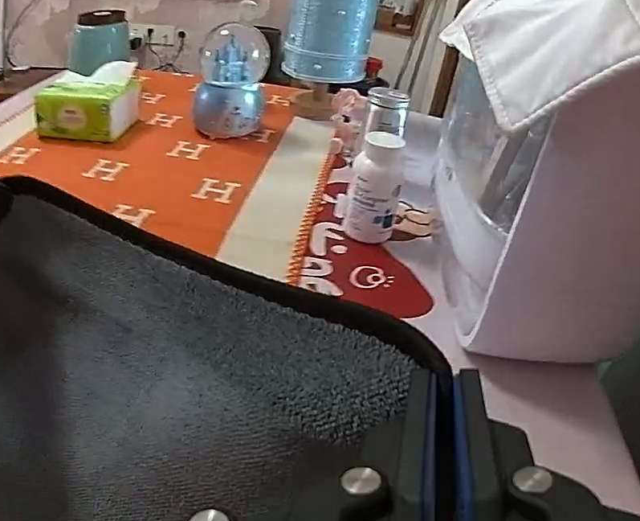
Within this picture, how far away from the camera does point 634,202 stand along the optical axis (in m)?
0.25

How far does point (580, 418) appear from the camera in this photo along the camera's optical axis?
1.033 feet

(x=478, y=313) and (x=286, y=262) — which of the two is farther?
(x=286, y=262)

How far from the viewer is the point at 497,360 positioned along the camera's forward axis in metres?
0.36

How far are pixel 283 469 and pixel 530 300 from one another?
226 mm

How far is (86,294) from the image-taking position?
0.673ft

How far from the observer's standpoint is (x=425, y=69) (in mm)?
1884

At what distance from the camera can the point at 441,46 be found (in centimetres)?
176.4

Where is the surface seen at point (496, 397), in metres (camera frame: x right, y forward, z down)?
(0.125, 0.332, 0.101)

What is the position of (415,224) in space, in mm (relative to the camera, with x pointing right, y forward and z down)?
(104, 527, -39)

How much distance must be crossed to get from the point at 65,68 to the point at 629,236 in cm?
261.2

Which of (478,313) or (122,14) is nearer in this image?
(478,313)

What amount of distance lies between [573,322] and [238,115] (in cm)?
49.1

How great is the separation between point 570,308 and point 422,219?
9.77 inches

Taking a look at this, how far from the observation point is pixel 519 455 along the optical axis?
77 millimetres

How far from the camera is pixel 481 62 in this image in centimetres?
25.7

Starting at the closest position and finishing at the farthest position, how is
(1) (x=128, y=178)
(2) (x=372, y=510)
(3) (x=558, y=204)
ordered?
(2) (x=372, y=510) < (3) (x=558, y=204) < (1) (x=128, y=178)
